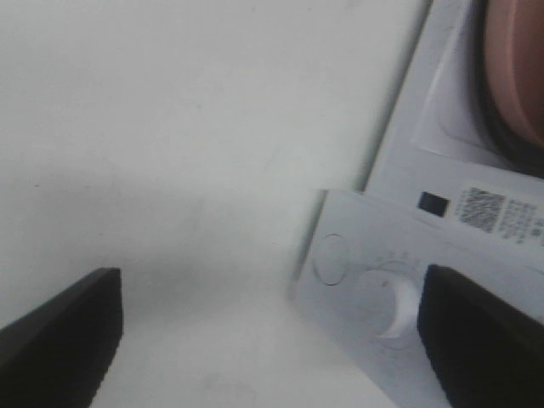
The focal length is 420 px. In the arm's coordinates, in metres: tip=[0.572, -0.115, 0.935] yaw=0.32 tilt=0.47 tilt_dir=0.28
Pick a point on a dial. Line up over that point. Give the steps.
Dial: at (399, 301)
Where the gripper would land: (137, 142)
Gap right in the picture ≈ 0.106 m
Gap up in the picture ≈ -0.070 m
Picture right, in the arm's axes = (cos(yaw), sin(yaw)) = (cos(0.32), sin(0.32)) = (0.949, 0.315)
Picture up, in the arm's axes = (-sin(yaw), cos(yaw)) = (-0.315, 0.949)
Move = gap right × picture right + gap up × picture up = 0.106 × (0.949, 0.315) + (-0.070) × (-0.315, 0.949) = (0.123, -0.033) m
Target = tip + move = (0.572, -0.115) + (0.123, -0.033) = (0.695, -0.148) m
Distance to move = √(0.123² + (-0.033)²) = 0.127 m
Lined up before the move (within 0.02 m)? 0.127 ≥ 0.02, so no
